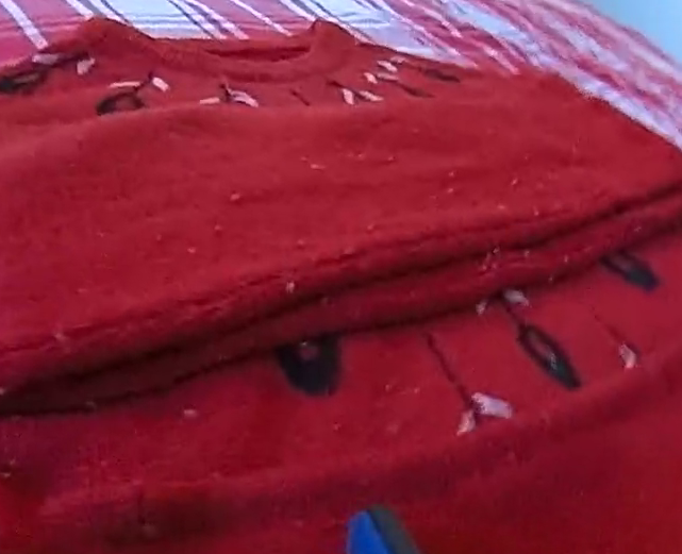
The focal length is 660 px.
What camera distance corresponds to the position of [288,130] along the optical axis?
0.264m

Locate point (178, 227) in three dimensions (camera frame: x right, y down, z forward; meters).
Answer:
(-0.047, -0.015, 0.187)

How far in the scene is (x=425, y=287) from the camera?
0.209 meters

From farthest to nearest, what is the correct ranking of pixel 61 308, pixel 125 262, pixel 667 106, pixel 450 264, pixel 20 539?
pixel 667 106, pixel 450 264, pixel 125 262, pixel 61 308, pixel 20 539

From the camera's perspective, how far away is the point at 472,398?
185mm

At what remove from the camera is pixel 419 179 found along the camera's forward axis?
0.255 meters

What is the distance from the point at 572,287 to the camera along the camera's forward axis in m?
0.247

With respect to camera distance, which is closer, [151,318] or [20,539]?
[20,539]

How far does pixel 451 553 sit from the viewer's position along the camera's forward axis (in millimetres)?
143

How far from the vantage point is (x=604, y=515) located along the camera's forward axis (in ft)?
0.537

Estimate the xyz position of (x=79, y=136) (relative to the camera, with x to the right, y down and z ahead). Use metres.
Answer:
(-0.089, -0.051, 0.212)

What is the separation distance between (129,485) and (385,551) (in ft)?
0.206

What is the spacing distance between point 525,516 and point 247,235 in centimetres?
11.2

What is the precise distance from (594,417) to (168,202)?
14.9cm

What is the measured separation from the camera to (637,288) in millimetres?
256

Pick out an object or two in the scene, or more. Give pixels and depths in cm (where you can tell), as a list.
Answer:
- sweater [294, 284]: 18.0 cm
- thick band [187, 199]

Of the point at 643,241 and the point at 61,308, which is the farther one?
the point at 643,241

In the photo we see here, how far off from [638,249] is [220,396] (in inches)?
8.36
